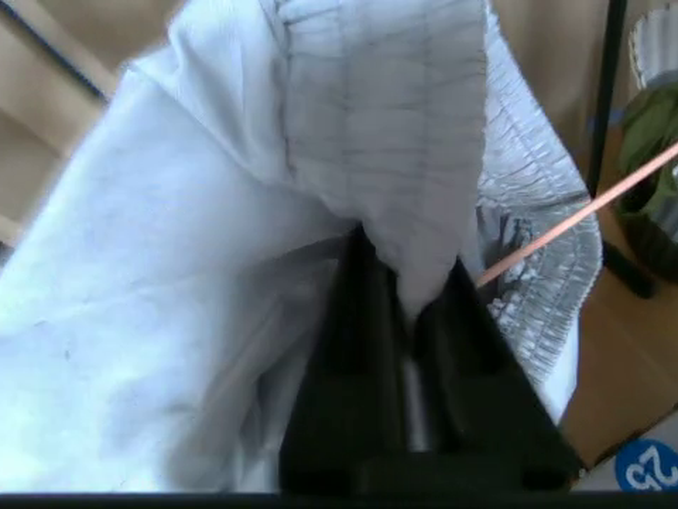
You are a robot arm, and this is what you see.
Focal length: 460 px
Distance (the surface at 627,279, the surface at 609,335) (cm) = 14
the surface at 627,279 depth from viewpoint (cm) = 101
the surface at 584,382 depth (from camera) (cm) = 97
far object the surface at 569,116 vs the surface at 622,405 = surface at 569,116
